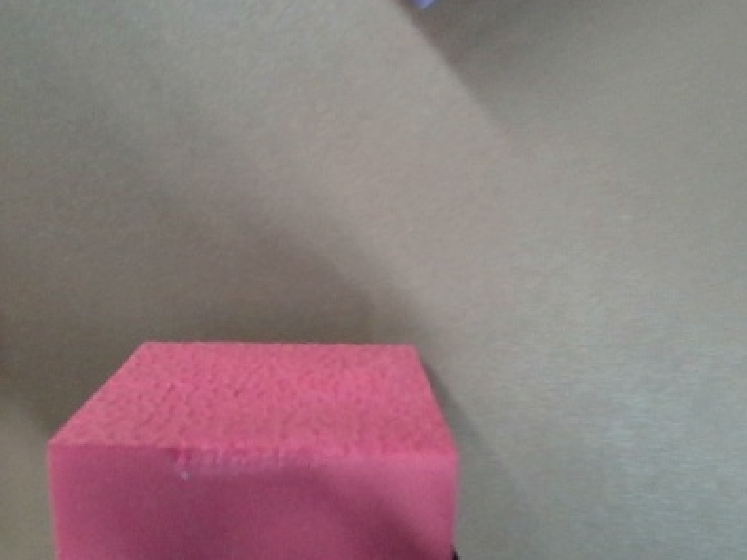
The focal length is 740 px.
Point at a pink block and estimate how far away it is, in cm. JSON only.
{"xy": [257, 494], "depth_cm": 10.7}
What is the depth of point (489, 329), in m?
0.177
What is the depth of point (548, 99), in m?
0.168
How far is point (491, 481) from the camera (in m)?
0.183
